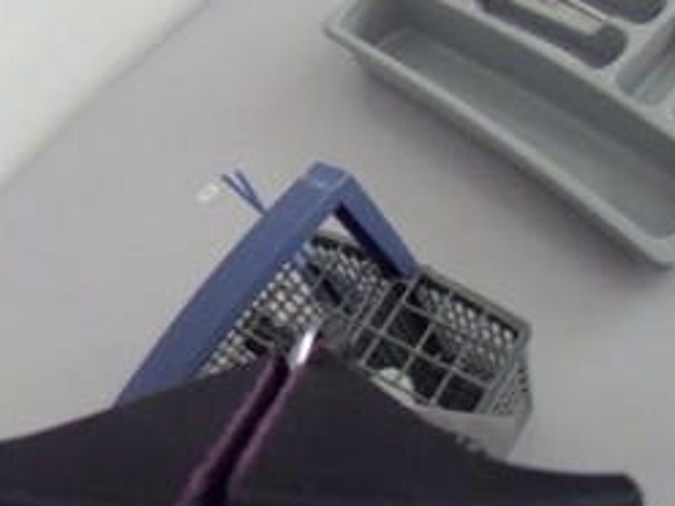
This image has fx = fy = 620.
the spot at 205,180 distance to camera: 55.4 cm
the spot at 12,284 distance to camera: 57.8 cm
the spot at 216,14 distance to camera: 70.4 cm
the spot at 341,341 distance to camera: 28.6 cm
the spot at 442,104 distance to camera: 44.1 cm
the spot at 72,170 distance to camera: 63.8 cm
